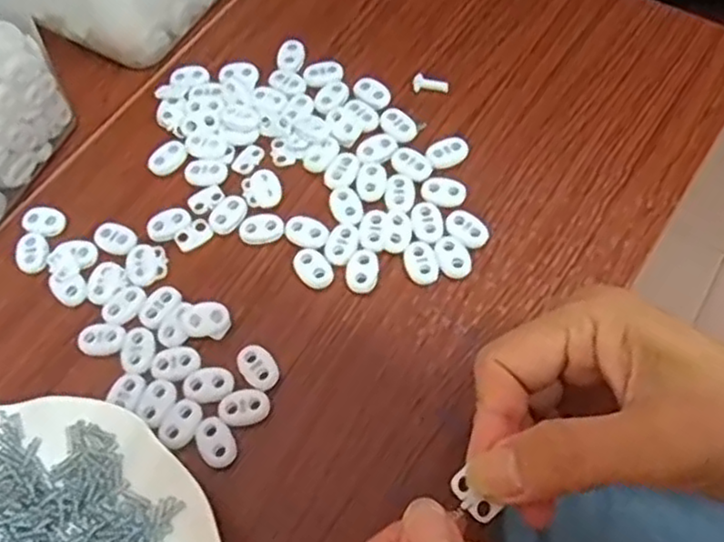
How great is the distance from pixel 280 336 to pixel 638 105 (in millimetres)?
227

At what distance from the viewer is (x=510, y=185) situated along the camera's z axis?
0.370m

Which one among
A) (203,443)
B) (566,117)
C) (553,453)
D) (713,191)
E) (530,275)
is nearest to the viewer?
(553,453)

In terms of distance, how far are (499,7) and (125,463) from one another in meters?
0.325

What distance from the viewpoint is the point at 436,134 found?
0.384m

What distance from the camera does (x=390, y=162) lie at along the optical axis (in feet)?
1.230

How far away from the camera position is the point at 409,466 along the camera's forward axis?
1.032 feet

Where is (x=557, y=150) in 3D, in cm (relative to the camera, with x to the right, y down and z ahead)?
(10.3, -6.4, 37.8)

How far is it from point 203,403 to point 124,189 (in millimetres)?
133

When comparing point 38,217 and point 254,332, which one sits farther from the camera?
point 38,217

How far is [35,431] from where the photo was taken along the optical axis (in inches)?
11.97

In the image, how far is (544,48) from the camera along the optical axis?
15.90 inches

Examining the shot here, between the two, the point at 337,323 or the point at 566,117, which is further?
the point at 566,117

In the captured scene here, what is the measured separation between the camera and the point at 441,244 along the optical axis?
34.9 centimetres

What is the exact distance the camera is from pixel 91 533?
0.285 meters

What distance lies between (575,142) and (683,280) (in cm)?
65.3

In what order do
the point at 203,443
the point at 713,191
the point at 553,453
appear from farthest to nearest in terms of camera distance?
the point at 713,191 → the point at 203,443 → the point at 553,453

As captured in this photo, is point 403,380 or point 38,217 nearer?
point 403,380

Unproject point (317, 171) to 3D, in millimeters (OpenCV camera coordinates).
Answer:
(-23, -53, 377)

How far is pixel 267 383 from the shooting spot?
0.324 meters

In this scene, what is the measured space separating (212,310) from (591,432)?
185mm

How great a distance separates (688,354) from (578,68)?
0.222m

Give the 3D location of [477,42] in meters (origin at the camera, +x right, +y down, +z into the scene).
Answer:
(0.067, -0.134, 0.417)
